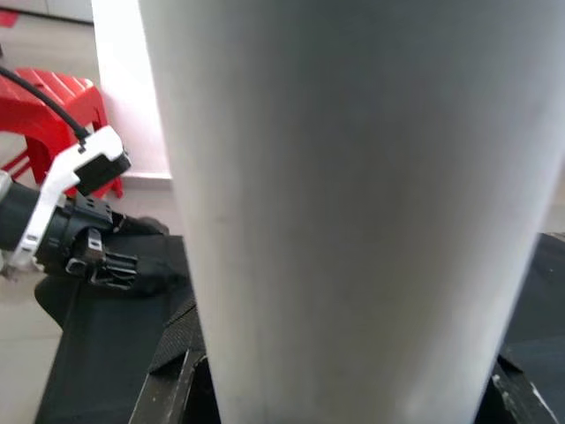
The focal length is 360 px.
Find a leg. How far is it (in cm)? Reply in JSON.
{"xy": [353, 195], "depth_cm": 4.4}
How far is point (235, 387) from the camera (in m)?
0.06
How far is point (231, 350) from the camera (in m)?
0.06
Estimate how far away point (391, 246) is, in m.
0.05
